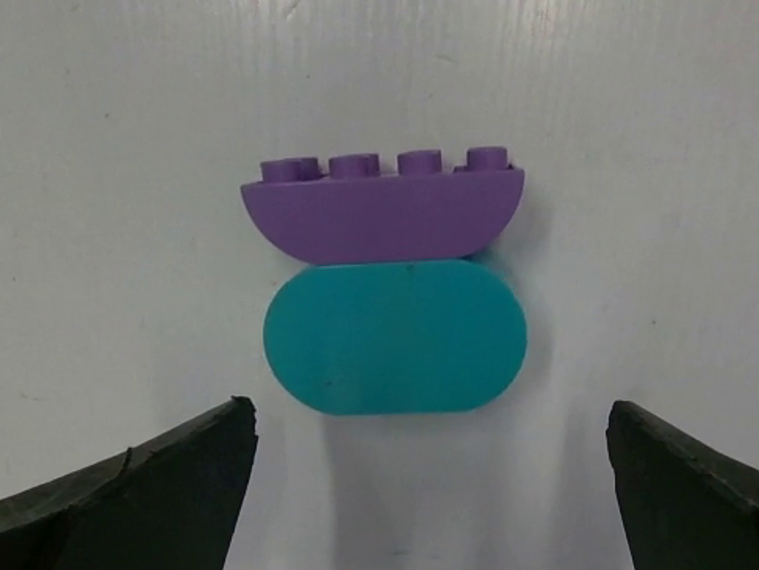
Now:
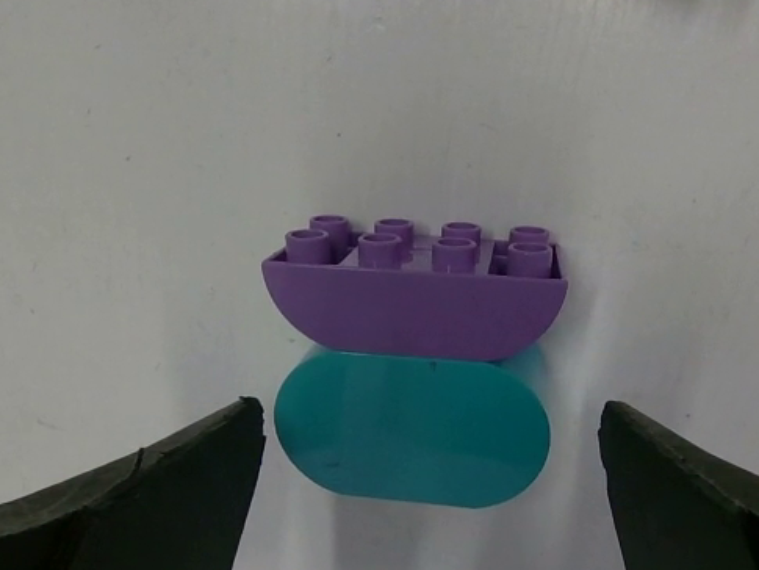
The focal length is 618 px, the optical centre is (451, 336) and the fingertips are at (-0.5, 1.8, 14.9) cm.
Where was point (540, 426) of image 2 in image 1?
[516, 317]
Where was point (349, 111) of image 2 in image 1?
[314, 53]
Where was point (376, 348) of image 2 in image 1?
[356, 257]
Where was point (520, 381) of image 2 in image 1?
[493, 275]
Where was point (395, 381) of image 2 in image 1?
[377, 288]
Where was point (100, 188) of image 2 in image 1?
[80, 148]
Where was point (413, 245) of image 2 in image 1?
[380, 170]
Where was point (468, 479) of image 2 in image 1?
[456, 380]
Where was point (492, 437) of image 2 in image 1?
[473, 332]
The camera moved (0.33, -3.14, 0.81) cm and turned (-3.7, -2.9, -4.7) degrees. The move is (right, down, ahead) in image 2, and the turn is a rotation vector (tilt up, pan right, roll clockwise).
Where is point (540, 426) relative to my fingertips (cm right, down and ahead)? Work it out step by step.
Match in image 1: (516, 317)
Lens distortion: small
Corrected for the turn = (516, 317) rotated by (3.7, 2.9, 4.7) degrees = (551, 283)
Shift in y = 283 − 426 = -143 px
Pixels from centre = 283 − 336 = -53 px
Depth = (focal length × move down − pixels from centre × move ahead) ÷ shift = (618 × (-3.14) − (-53) × 0.81) ÷ (-143) = (-1940.52 − (-42.93)) ÷ (-143) = -1897.59 ÷ (-143) = 13.3 cm
Right of the camera = (x − centre x) × depth ÷ focal length = (540 − 451) × 13.3 ÷ 618 = 1.9 cm
Down from the camera = (y − centre y) × depth ÷ focal length = (426 − 336) × 13.3 ÷ 618 = 1.9 cm
From the fingertips = (right, down, depth) − fingertips = (1.9, 1.9, 13.3) − (-0.5, 1.8, 14.9) = (2.4, 0.1, -1.6) cm
Is that point where the fingertips would close? maybe
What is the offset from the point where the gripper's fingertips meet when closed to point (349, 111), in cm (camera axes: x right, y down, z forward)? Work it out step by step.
Match in image 1: (314, 53)
Lens distortion: small
Corrected for the turn = (314, 53) rotated by (3.7, 2.9, 4.7) degrees = (368, -3)
Shift in y = -3 − 111 = -114 px
Pixels from centre = -3 − 336 = -339 px
Depth = (focal length × move down − pixels from centre × move ahead) ÷ shift = (618 × (-3.14) − (-339) × 0.81) ÷ (-114) = (-1940.52 − (-274.59)) ÷ (-114) = -1665.93 ÷ (-114) = 14.6 cm
Right of the camera = (x − centre x) × depth ÷ focal length = (349 − 451) × 14.6 ÷ 618 = -2.4 cm
Down from the camera = (y − centre y) × depth ÷ focal length = (111 − 336) × 14.6 ÷ 618 = -5.3 cm
From the fingertips = (right, down, depth) − fingertips = (-2.4, -5.3, 14.6) − (-0.5, 1.8, 14.9) = (-1.9, -7.1, -0.3) cm
Is that point where the fingertips would close? no
